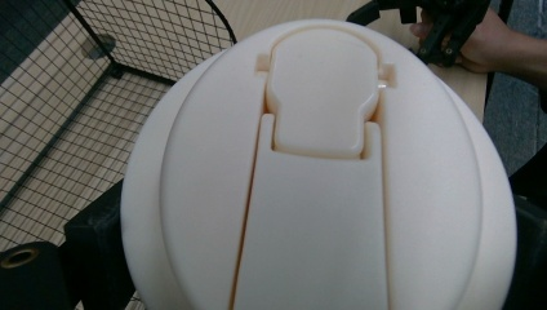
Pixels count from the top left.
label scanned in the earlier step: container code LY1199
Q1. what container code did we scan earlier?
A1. LY1199

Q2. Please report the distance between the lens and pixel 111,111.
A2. roughly 35.7 cm

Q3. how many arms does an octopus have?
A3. eight arms

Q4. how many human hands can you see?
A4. just one

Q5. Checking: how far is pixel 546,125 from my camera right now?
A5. roughly 96.5 cm

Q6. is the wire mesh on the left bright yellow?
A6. no, the wire mesh is black.

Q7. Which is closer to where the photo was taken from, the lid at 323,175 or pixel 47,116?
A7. the lid at 323,175

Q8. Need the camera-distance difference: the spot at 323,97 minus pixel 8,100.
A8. roughly -30.3 cm

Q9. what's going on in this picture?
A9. a big round cream-colored plastic lid fills the view, with a black wire mesh basket on the left and a hand holding something black at the top right.

